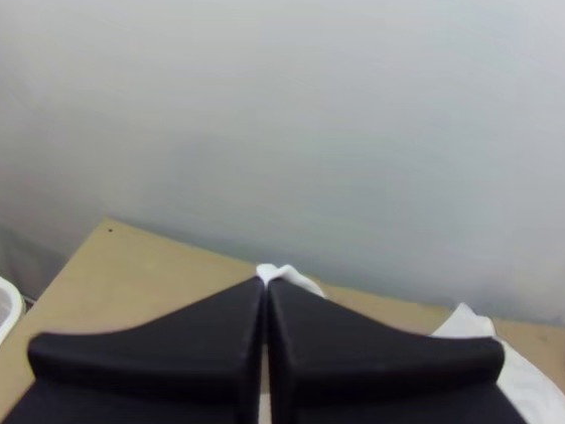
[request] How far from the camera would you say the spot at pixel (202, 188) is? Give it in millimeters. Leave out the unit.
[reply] 528
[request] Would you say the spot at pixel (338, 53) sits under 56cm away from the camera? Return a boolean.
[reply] True
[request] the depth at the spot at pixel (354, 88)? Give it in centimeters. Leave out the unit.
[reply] 43.8
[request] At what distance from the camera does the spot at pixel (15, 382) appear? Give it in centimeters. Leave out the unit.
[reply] 27.4
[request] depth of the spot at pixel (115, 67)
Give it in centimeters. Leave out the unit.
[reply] 43.8
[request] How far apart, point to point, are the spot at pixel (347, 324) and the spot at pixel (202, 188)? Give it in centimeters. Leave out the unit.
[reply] 49.0
